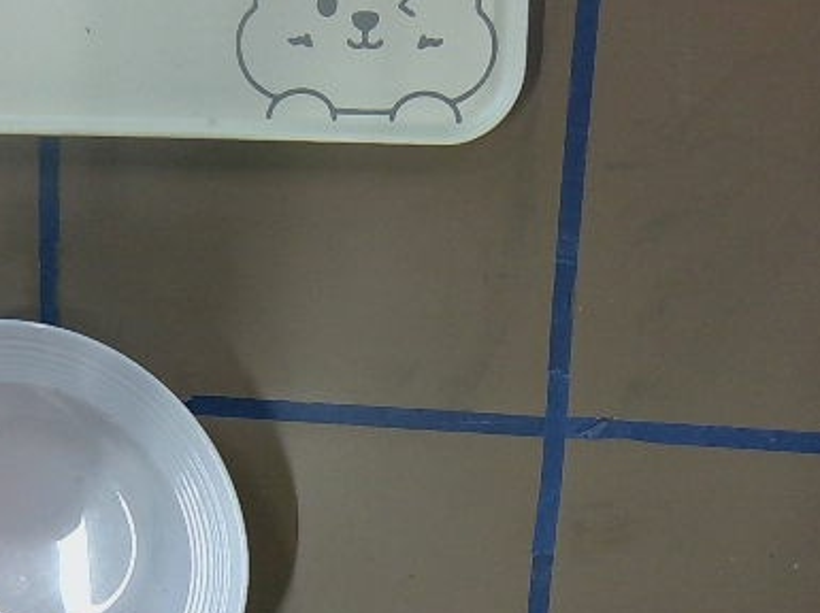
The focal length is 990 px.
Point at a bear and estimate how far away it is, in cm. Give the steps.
Pixel: (365, 22)
Edges: (239, 25), (493, 25)
Span in pixels = 493 - 239 = 254 px
True span: about 11.3 cm
Depth = focal length * true span / span in pixels = 990 * 11.3 / 254 = 44.0 cm
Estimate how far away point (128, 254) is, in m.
0.470
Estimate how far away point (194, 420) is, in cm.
44.7
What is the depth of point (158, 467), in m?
0.459
